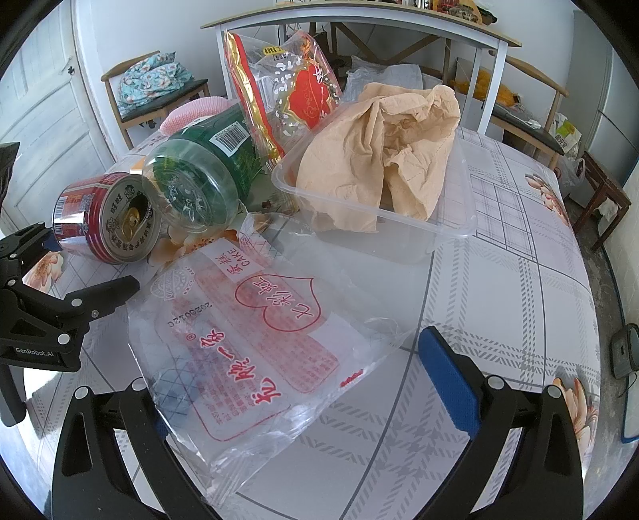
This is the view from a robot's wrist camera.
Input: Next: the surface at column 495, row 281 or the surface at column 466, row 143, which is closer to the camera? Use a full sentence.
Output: Weighing the surface at column 495, row 281 against the surface at column 466, row 143 for camera distance, the nearer is the surface at column 495, row 281.
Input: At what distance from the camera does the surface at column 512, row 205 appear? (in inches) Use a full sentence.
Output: The depth of the surface at column 512, row 205 is 7.2 inches.
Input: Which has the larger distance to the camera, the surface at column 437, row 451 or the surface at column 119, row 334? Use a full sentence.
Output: Between the surface at column 437, row 451 and the surface at column 119, row 334, the one lying at greater depth is the surface at column 119, row 334.
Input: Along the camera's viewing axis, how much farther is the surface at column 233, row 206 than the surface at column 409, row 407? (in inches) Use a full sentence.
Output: The distance from the camera to the surface at column 233, row 206 minus the distance to the surface at column 409, row 407 comes out to 2.0 inches.
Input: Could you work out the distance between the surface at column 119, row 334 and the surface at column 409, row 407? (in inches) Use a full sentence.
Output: Between the surface at column 119, row 334 and the surface at column 409, row 407, the distance is 6.7 inches.
